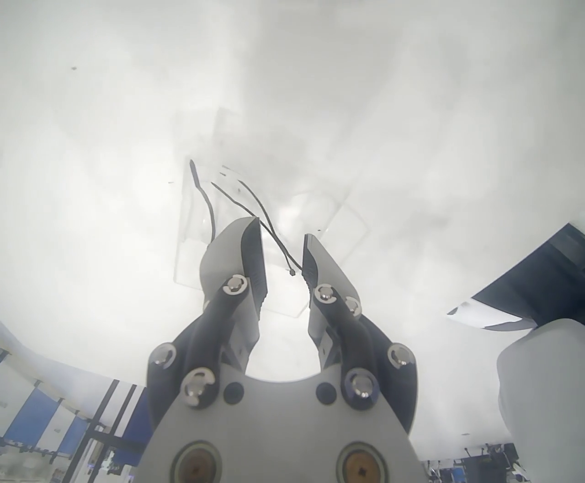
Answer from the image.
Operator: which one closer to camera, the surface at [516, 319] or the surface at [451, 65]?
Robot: The surface at [451, 65]
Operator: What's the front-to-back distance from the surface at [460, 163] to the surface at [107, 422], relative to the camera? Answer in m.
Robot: Approx. 3.701 metres
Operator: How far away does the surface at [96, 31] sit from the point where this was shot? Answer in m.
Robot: Approx. 0.097 metres
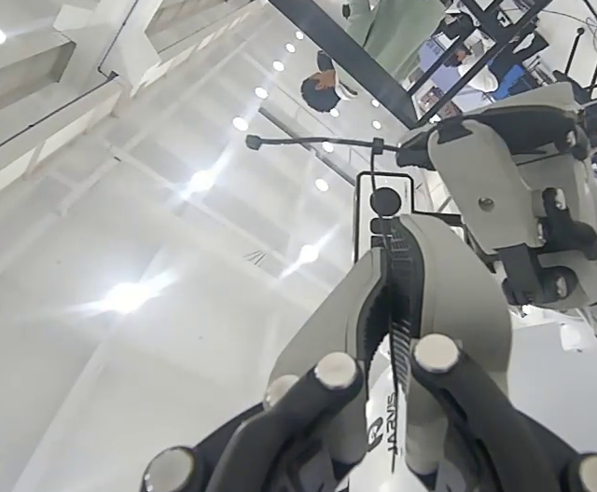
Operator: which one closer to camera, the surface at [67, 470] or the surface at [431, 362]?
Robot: The surface at [431, 362]
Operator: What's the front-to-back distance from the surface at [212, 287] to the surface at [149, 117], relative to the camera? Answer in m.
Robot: Approx. 0.740 metres
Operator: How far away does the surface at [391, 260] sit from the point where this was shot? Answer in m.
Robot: Approx. 0.115 metres
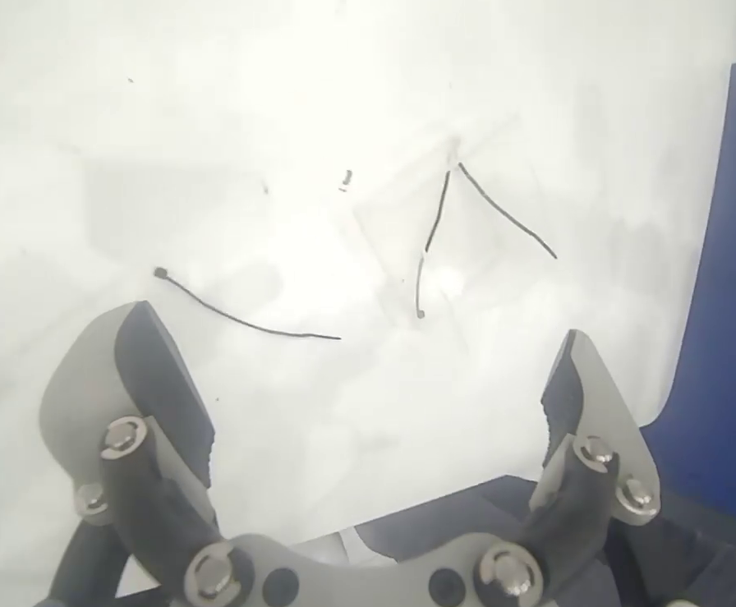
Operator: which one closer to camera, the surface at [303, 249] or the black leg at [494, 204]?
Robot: The surface at [303, 249]
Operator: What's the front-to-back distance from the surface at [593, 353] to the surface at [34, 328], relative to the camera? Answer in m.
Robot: Approx. 0.034 metres
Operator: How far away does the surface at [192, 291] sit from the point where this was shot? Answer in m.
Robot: Approx. 0.174 metres
